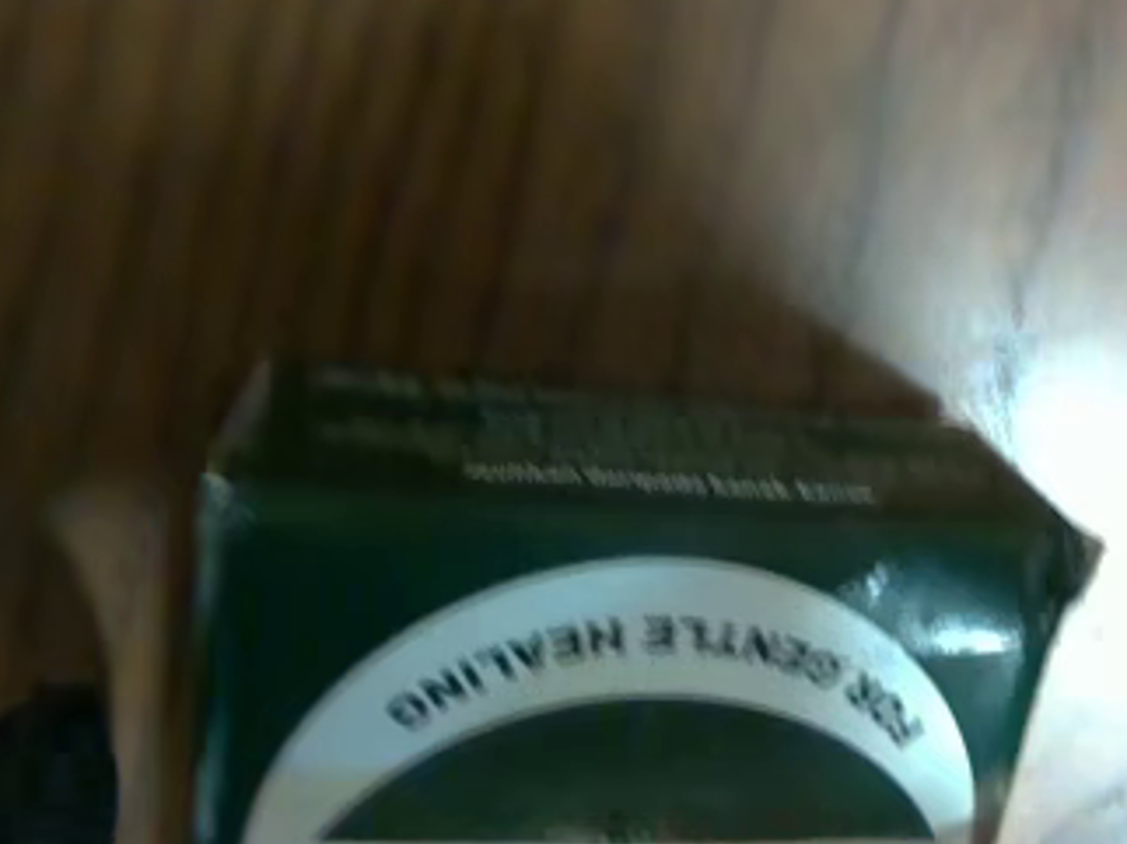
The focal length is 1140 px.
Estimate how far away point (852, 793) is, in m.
0.085
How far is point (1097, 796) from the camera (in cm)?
12.5
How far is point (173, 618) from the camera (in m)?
0.100
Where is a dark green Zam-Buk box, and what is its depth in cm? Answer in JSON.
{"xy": [628, 639], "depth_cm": 7.8}
